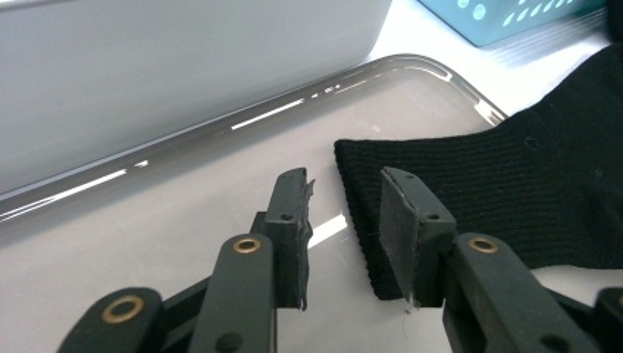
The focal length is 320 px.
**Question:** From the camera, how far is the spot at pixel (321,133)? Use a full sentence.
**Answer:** The spot at pixel (321,133) appears at a camera distance of 172 mm.

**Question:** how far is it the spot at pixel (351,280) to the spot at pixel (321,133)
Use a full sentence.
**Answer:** Between the spot at pixel (351,280) and the spot at pixel (321,133), the distance is 78 mm.

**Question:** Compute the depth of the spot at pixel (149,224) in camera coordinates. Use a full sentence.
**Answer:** The distance between the lens and the spot at pixel (149,224) is 135 mm.

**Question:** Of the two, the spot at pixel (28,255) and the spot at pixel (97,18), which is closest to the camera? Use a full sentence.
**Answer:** For the spot at pixel (28,255) versus the spot at pixel (97,18), closer to the camera is the spot at pixel (97,18).

